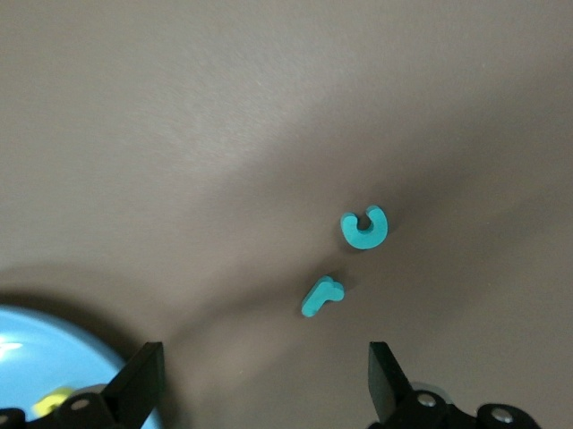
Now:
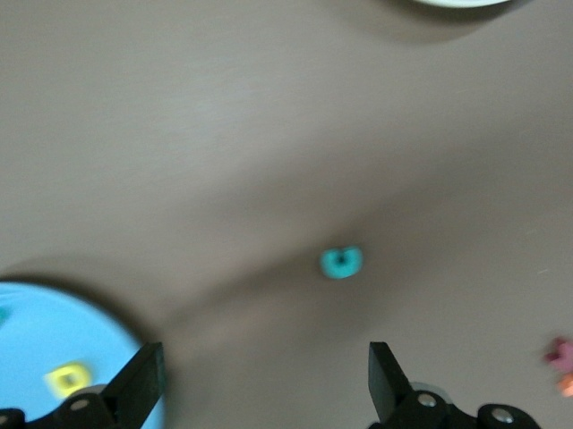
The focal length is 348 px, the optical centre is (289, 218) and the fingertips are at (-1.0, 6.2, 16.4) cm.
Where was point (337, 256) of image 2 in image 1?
[359, 220]
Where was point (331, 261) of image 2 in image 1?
[353, 226]
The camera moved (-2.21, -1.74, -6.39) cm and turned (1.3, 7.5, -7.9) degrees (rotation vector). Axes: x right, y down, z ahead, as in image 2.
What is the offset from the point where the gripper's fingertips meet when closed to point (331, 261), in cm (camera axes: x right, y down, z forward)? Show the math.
In image 1: (353, 226)
Lens distortion: small
Corrected for the turn = (353, 226) rotated by (-1.3, -7.5, 7.9) degrees = (305, 239)
Disparity in x = 305 - 331 = -26 px
Pixels from centre = 305 - 289 = 16 px
Depth = (focal length × move right - pixels from centre × move ahead) / disparity = (348 × (-2.21) - 16 × (-6.39)) / (-26) = (-769.08 - (-102.24)) / (-26) = -666.84 / (-26) = 25.6 cm
Right of the camera = (x - centre x) × depth / focal length = (331 - 289) × 25.6 / 348 = 3.1 cm
Down from the camera = (y - centre y) × depth / focal length = (261 - 218) × 25.6 / 348 = 3.2 cm
Offset = (right, down, depth) - fingertips = (3.1, 3.2, 25.6) - (-1.0, 6.2, 16.4) = (4.1, -3.0, 9.2) cm
If I closed now, would that point be between the fingertips? no
